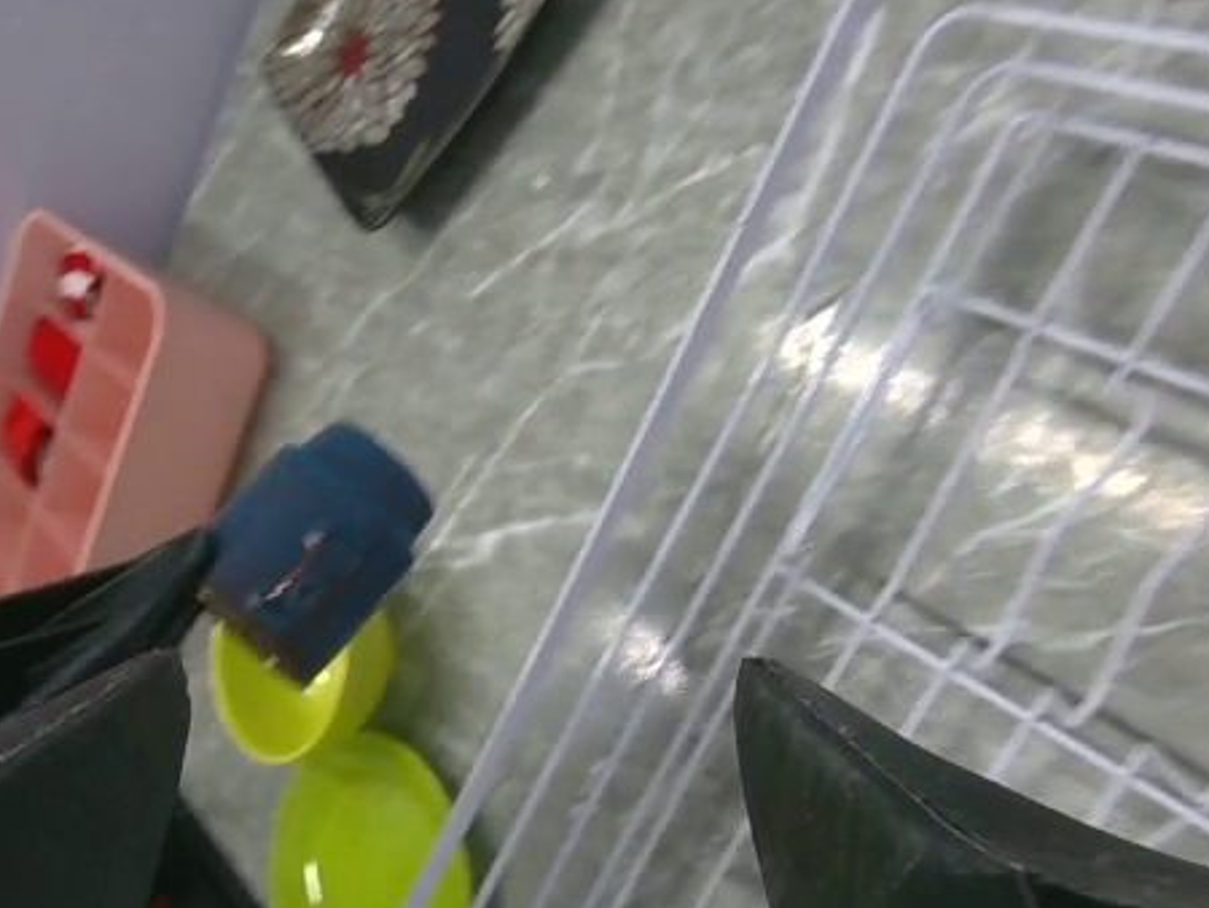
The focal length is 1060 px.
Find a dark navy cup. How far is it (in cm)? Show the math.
Location: (315, 538)
Edges: (240, 629), (390, 454)
Span in the image = √((390 − 240)² + (629 − 454)²) = 230 px
Real span ≈ 7.9 cm
Depth = focal length × real span ÷ span in the image = 1060 × 7.9 ÷ 230 = 36.4 cm
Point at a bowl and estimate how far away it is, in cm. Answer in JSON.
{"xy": [278, 718], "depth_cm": 55.9}
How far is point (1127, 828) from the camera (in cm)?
32.7
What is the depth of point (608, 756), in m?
0.462
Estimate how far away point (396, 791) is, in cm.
53.7
